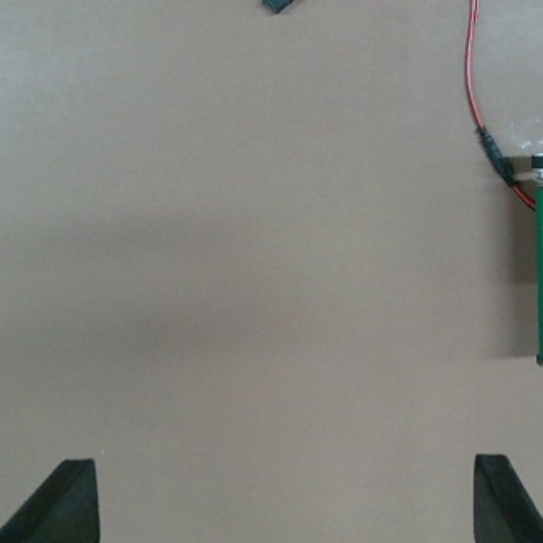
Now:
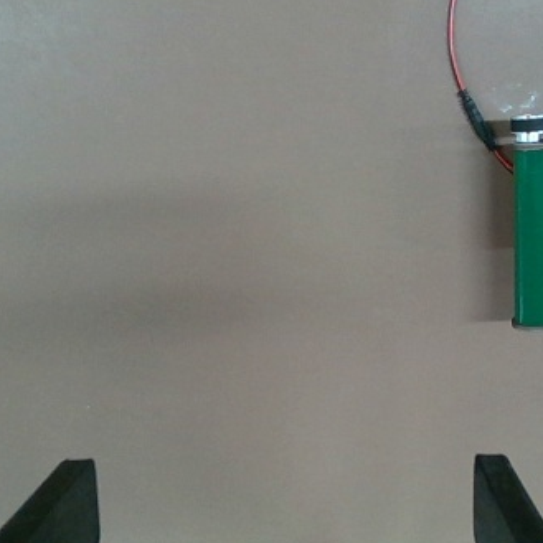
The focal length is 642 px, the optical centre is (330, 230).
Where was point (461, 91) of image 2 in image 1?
[479, 128]
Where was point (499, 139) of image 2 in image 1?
[518, 175]
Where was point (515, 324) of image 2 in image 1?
[540, 361]
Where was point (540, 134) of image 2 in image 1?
out of view
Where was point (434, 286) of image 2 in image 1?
[455, 323]
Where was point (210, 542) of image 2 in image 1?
out of view
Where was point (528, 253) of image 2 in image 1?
out of view
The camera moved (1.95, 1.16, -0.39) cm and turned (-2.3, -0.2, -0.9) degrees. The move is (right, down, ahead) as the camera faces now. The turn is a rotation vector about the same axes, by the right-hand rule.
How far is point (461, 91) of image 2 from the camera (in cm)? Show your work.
Same point in image 1: (479, 128)
Lens distortion: small
Without the rotation = (479, 128) rotated by (2.3, 0.2, 0.9) degrees = (484, 104)
Disparity in x = 484 - 461 = 23 px
Pixels from centre = 484 - 330 = 154 px
Depth = (focal length × move right - pixels from centre × move ahead) / disparity = (642 × 1.95 - 154 × (-0.39)) / 23 = (1251.9 - (-60.06)) / 23 = 1311.96 / 23 = 57.0 cm
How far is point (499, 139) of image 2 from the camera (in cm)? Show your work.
Same point in image 1: (518, 175)
Lens distortion: small
Without the rotation = (518, 175) rotated by (2.3, 0.2, 0.9) degrees = (522, 152)
Disparity in x = 522 - 499 = 23 px
Pixels from centre = 522 - 330 = 192 px
Depth = (focal length × move right - pixels from centre × move ahead) / disparity = (642 × 1.95 - 192 × (-0.39)) / 23 = (1251.9 - (-74.88)) / 23 = 1326.78 / 23 = 57.7 cm
